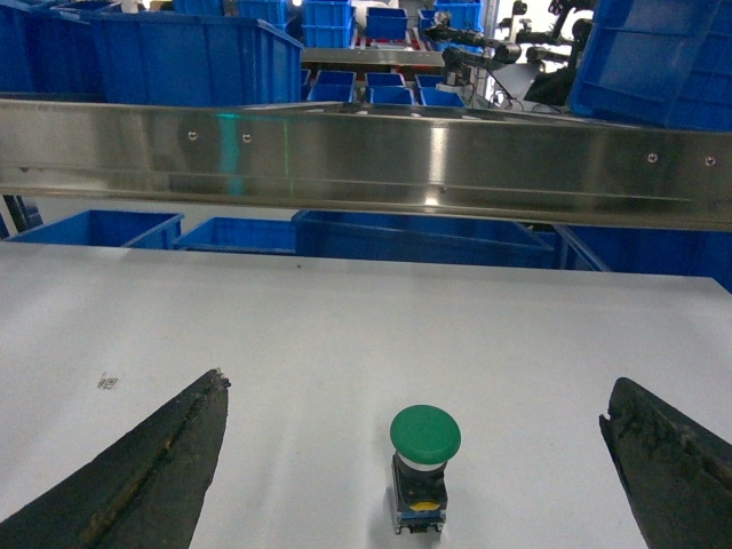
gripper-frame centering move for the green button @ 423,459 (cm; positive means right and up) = (1.6, -12.5)
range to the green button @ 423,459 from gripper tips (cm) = 15.0
